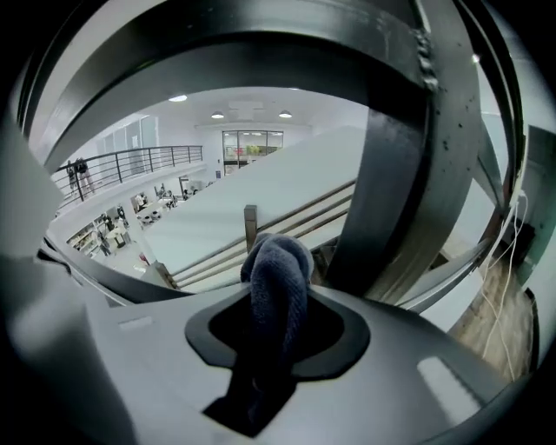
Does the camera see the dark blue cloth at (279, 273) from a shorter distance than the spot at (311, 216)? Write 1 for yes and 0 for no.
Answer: 1
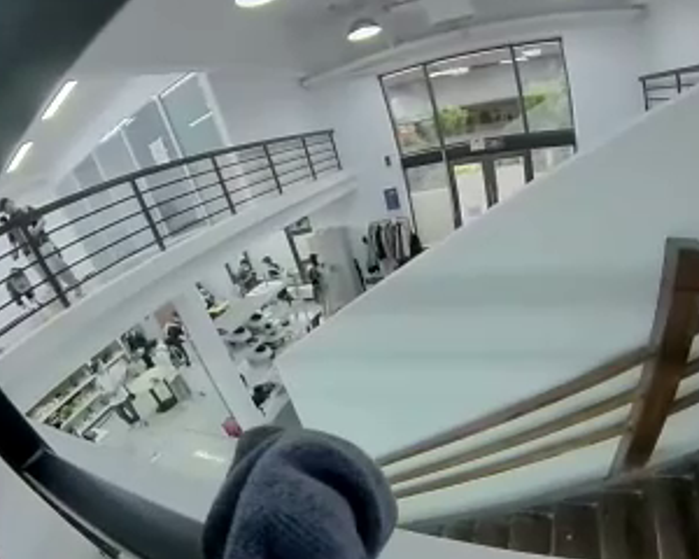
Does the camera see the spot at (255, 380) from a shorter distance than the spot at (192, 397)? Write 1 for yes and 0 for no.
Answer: 1
